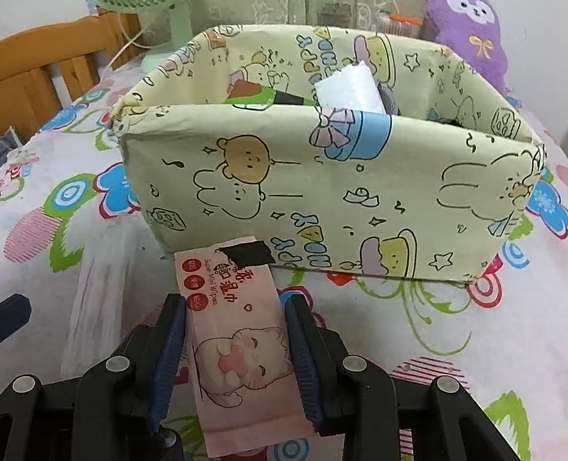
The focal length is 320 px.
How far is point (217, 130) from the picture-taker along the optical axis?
0.358 ft

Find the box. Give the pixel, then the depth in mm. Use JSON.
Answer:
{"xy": [331, 190], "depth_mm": 130}

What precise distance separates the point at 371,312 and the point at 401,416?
97mm

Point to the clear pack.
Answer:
(99,297)

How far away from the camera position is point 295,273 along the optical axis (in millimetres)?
179

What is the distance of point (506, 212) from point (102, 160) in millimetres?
314

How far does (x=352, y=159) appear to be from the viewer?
0.116 metres

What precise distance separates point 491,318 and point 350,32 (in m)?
0.218

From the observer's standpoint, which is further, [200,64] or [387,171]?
[200,64]

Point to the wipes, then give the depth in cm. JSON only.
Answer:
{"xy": [244, 344], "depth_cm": 10.8}

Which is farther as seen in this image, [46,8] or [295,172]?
[46,8]

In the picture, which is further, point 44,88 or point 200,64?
point 44,88

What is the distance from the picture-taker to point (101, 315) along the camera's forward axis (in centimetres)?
15.6

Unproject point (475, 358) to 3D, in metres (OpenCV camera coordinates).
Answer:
(0.108, 0.069, 0.141)

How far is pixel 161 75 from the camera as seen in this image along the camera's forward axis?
14.7 cm

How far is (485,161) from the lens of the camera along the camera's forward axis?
10.6cm

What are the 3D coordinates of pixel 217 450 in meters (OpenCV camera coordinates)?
(-0.020, 0.078, 0.091)

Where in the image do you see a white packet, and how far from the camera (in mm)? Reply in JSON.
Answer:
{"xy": [349, 92], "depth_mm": 165}

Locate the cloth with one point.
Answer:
(548,334)

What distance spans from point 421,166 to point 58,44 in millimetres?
782

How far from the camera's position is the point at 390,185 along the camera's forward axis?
0.124 meters

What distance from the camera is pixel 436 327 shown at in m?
0.155
